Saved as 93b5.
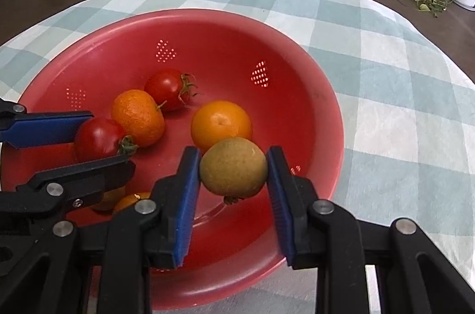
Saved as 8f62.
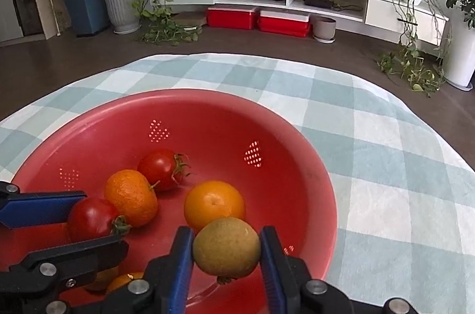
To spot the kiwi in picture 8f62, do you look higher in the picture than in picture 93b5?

No

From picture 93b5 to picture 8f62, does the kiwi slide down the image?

Yes

